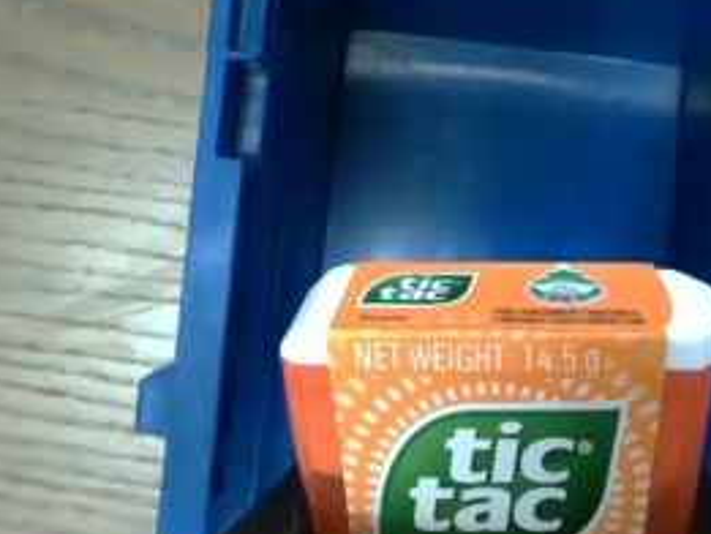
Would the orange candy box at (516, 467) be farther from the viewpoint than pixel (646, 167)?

nope

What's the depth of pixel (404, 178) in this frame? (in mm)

204 mm

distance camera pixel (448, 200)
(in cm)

20.3 cm

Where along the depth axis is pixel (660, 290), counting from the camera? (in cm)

7.5 cm

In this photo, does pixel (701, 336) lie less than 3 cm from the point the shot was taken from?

nope

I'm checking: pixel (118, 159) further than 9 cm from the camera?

yep

